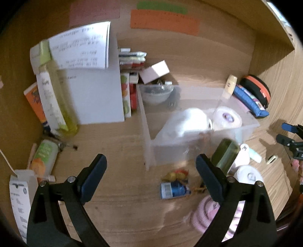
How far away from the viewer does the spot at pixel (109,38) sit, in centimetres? Close to 11.9 centimetres.
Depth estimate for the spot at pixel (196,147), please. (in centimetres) 16.9 centimetres, roughly.
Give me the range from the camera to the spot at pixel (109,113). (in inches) Approximately 10.1 inches.
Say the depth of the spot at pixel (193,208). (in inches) It's about 5.3 inches away.
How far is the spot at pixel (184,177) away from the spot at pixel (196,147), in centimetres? 5.2 centimetres
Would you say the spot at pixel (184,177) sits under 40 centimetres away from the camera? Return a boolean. True
